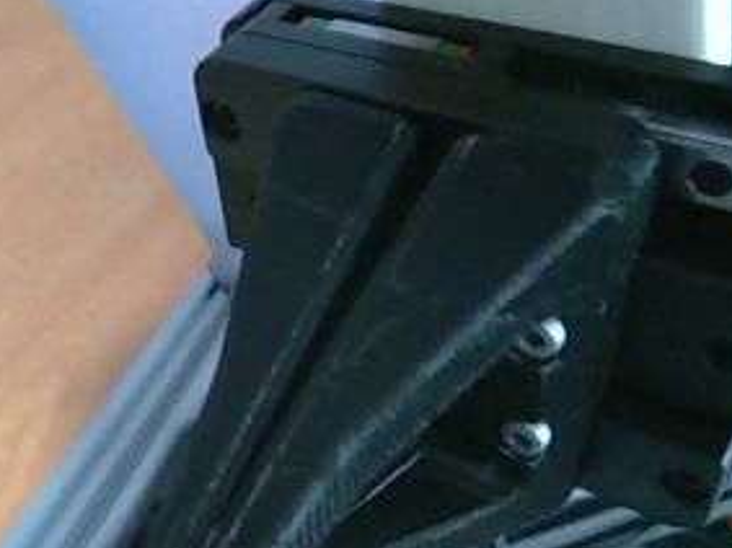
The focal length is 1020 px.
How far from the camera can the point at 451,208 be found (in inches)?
5.35

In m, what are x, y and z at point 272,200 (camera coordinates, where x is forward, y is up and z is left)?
(0.143, 0.010, 0.013)

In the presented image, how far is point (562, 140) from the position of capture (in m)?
0.138

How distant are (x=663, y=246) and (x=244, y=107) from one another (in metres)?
0.065

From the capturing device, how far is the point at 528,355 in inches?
5.69

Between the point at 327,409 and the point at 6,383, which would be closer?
the point at 327,409

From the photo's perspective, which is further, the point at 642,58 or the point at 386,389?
the point at 642,58

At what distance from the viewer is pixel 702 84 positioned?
0.147m

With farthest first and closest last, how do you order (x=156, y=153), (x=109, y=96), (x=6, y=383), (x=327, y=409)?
(x=156, y=153) → (x=109, y=96) → (x=6, y=383) → (x=327, y=409)

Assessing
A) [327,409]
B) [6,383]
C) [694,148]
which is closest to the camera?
[327,409]

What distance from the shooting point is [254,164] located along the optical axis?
17.0 centimetres

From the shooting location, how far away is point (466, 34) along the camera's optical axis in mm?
161

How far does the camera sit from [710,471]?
0.526 feet

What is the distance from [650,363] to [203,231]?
57.4 cm

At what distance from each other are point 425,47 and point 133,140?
537mm

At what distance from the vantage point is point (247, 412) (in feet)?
0.418

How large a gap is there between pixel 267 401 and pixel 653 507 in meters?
0.075

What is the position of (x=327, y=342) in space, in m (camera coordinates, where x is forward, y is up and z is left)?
(0.136, -0.009, 0.005)

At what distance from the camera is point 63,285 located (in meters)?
0.518

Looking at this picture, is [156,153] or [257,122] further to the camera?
[156,153]

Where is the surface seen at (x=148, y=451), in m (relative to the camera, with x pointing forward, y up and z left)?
(0.520, -0.093, 0.114)

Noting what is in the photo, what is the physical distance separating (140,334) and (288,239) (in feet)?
1.456

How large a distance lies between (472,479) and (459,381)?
3.6cm
